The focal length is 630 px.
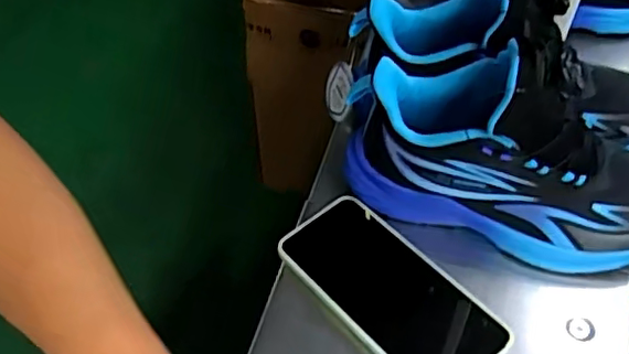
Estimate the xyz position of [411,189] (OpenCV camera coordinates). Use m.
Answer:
(0.068, 0.009, 0.459)

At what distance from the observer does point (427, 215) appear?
471 mm

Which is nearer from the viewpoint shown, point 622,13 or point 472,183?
point 472,183

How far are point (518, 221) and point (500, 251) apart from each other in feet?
0.112

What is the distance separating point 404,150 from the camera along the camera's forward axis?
433 mm

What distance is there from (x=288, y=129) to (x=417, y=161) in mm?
754

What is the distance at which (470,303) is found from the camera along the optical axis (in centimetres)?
43.0

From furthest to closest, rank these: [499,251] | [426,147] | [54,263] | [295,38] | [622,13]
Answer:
1. [295,38]
2. [622,13]
3. [499,251]
4. [426,147]
5. [54,263]

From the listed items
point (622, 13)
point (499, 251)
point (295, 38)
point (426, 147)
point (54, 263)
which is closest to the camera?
point (54, 263)

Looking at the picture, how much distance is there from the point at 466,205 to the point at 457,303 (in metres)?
0.069

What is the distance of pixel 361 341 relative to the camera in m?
0.419

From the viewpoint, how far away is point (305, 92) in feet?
3.623

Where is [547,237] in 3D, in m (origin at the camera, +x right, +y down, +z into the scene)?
(0.157, 0.042, 0.441)

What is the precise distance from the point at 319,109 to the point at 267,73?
0.364ft

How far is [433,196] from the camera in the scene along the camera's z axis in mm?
457

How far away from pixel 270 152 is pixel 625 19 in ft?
2.394

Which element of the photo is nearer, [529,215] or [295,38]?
[529,215]

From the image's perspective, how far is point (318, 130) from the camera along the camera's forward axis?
1148mm

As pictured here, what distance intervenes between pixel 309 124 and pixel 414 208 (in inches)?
27.27

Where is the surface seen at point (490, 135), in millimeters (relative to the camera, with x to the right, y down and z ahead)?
(106, -25, 396)

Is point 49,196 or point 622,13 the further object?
point 622,13

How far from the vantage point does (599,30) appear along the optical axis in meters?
0.601

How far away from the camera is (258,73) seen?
1120 millimetres
